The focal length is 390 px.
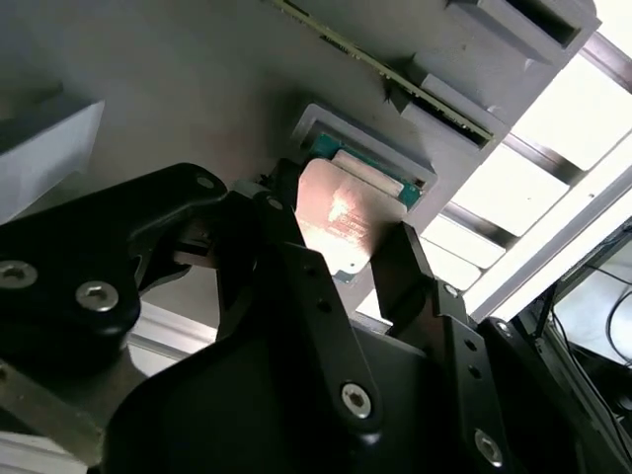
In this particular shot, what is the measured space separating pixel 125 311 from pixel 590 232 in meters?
0.204

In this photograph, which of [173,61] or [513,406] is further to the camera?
[173,61]

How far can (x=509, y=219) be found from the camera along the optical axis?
18.3cm

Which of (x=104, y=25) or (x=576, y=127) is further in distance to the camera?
(x=576, y=127)

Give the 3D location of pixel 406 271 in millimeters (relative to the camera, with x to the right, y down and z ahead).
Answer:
(31, 12, 134)

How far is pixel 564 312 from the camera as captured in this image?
1177 millimetres

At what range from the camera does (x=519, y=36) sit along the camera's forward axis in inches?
4.46

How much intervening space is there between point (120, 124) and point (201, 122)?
0.032 m

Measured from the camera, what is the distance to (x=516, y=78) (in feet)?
0.463

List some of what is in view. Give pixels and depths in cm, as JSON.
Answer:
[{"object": "cpu", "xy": [336, 217], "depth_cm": 14.7}]

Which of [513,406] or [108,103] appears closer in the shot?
[513,406]

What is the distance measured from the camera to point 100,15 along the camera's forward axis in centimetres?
13.2

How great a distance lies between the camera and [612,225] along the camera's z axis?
0.603 feet

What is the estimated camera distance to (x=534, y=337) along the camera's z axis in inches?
36.91

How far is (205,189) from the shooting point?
104mm

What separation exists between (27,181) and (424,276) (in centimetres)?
13.1

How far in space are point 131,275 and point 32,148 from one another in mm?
78

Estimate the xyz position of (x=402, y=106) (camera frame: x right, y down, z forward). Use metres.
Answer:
(0.029, -0.042, 0.127)
